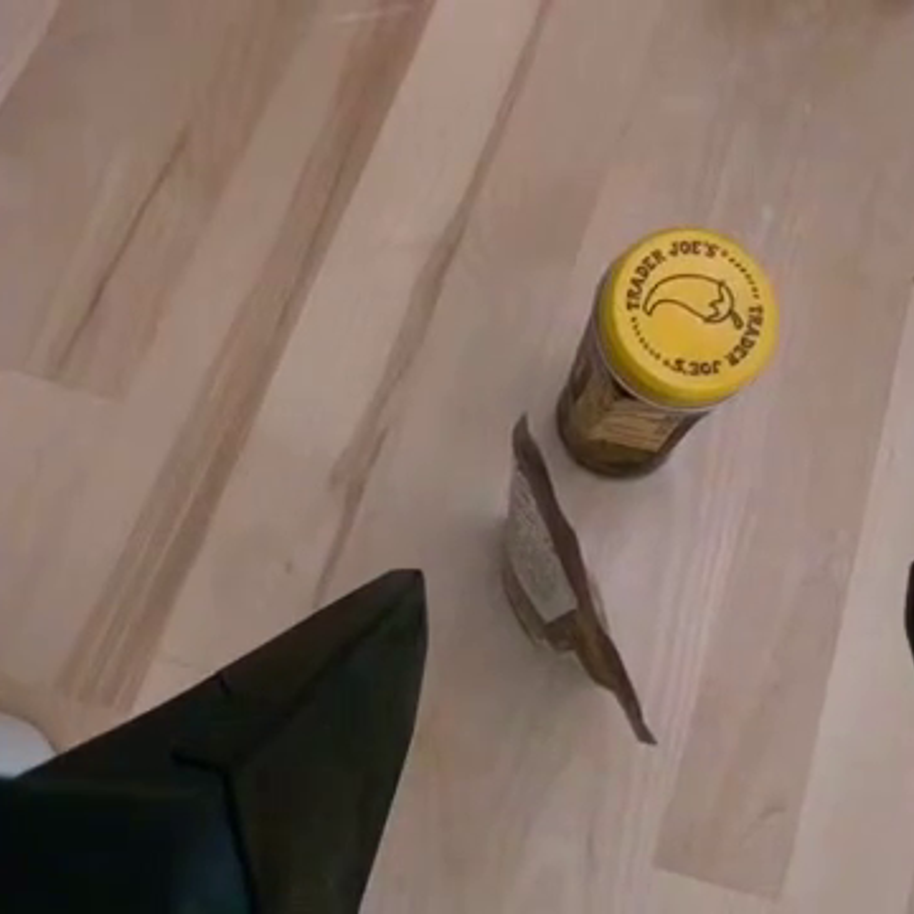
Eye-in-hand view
In which direction and by how much should the end effector translate sideways to align with the lid at (686, 295)?
Answer:
1.8 cm right.
How far left or right should I steer the arm to line up with the yellow-lidded jar?
Answer:
1.4 cm right.
Wrist camera view: which way, up or down, to aim the gripper at the lid at (686, 295)?
[A] up
[B] down
Answer:
A
please estimate depth for the lid at (686, 295)
[A] 46.6 cm
[B] 22.0 cm
Answer:
B
Which way should the end effector shift to line up with the brown packet at (544, 534), left or right?
[A] left
[B] right
Answer:
A
Determine if the end effector, advanced 20 cm along its pointing direction, would still be short of the yellow-lidded jar.
[A] No
[B] Yes
Answer:
A
How much further along its pointing direction must the tool tip go to reach the level of the brown packet at (544, 534)?
[A] 2.2 cm
[B] 8.9 cm
[C] 18.0 cm
[D] 4.4 cm
Answer:
B
